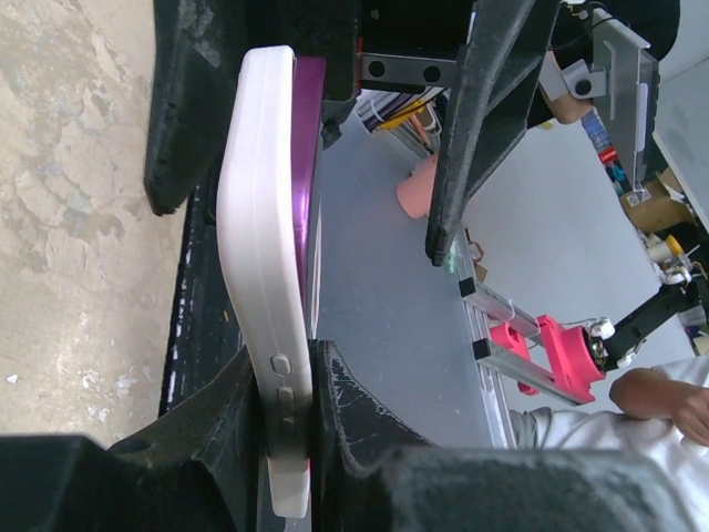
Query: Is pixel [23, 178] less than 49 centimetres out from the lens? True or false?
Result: true
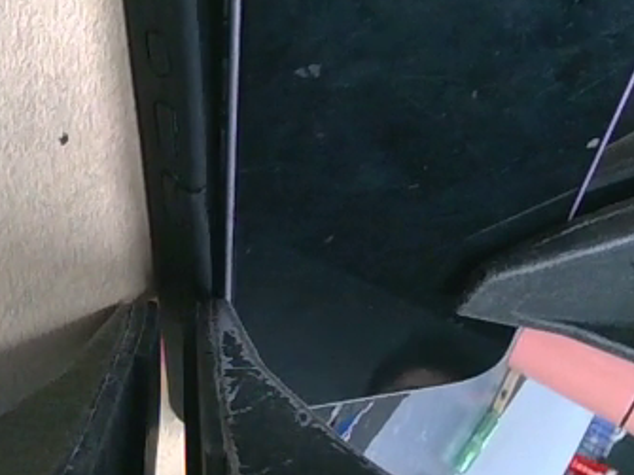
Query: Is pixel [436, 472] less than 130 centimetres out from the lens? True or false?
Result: true
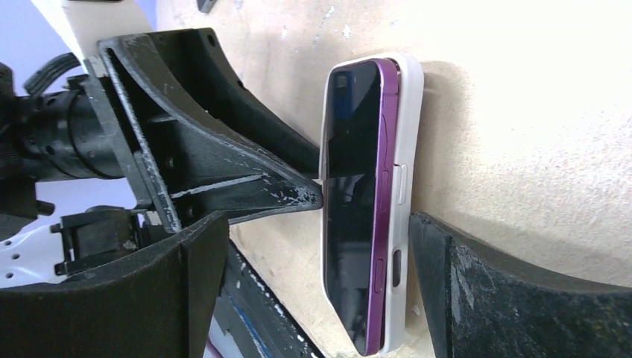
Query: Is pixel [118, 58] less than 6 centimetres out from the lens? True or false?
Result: false
